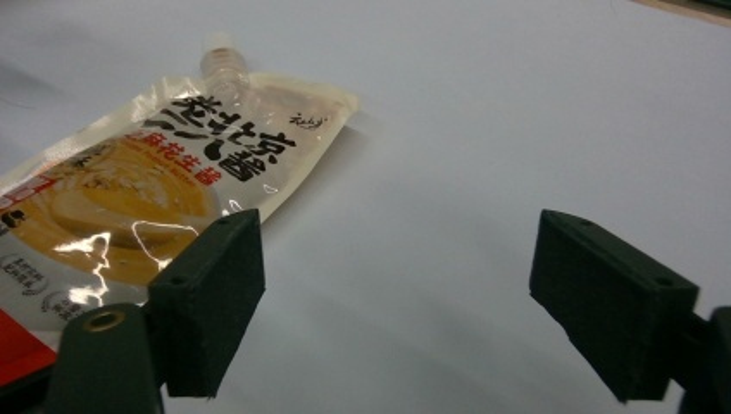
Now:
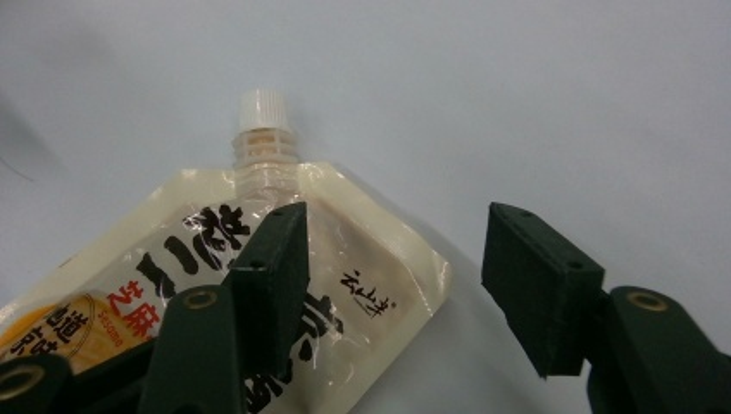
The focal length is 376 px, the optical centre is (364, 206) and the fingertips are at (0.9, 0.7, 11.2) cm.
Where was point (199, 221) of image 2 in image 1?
[182, 105]
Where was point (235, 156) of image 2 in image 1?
[202, 69]
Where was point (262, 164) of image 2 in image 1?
[226, 69]
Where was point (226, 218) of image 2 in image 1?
[203, 101]
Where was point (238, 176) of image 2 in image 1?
[207, 82]
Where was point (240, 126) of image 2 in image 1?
[205, 50]
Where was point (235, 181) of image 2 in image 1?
[205, 85]
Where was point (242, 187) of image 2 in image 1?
[211, 85]
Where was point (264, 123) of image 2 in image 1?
[224, 46]
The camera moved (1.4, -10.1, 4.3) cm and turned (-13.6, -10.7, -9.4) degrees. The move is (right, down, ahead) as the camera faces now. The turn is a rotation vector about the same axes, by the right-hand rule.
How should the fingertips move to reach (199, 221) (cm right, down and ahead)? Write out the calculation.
Match in image 1: (182, 105)
Lens distortion: small
Without the rotation = (182, 105) rotated by (13.6, 10.7, 9.4) degrees = (275, -13)
Shift in y = -13 - 221 = -234 px
Pixels from centre = -13 - 206 = -219 px
Depth = (focal length * move down - pixels from centre * move ahead) / shift = (376 * (-10.1) - (-219) * 4.3) / (-234) = (-3797.6 - (-941.7)) / (-234) = -2855.9 / (-234) = 12.2 cm
Right of the camera = (x - centre x) * depth / focal length = (199 - 364) * 12.2 / 376 = -5.4 cm
Down from the camera = (y - centre y) * depth / focal length = (221 - 206) * 12.2 / 376 = 0.5 cm
From the fingertips = (right, down, depth) - fingertips = (-5.4, 0.5, 12.2) - (0.9, 0.7, 11.2) = (-6.3, -0.2, 1.0) cm
If I closed now, would that point be between the fingertips? no
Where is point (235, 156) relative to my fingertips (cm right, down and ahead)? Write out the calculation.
Match in image 1: (202, 69)
Lens distortion: small
Without the rotation = (202, 69) rotated by (13.6, 10.7, 9.4) degrees = (298, -54)
Shift in y = -54 - 156 = -210 px
Pixels from centre = -54 - 206 = -260 px
Depth = (focal length * move down - pixels from centre * move ahead) / shift = (376 * (-10.1) - (-260) * 4.3) / (-210) = (-3797.6 - (-1118)) / (-210) = -2679.6 / (-210) = 12.8 cm
Right of the camera = (x - centre x) * depth / focal length = (235 - 364) * 12.8 / 376 = -4.4 cm
Down from the camera = (y - centre y) * depth / focal length = (156 - 206) * 12.8 / 376 = -1.7 cm
From the fingertips = (right, down, depth) - fingertips = (-4.4, -1.7, 12.8) - (0.9, 0.7, 11.2) = (-5.3, -2.4, 1.6) cm
If I closed now, would that point be between the fingertips? no
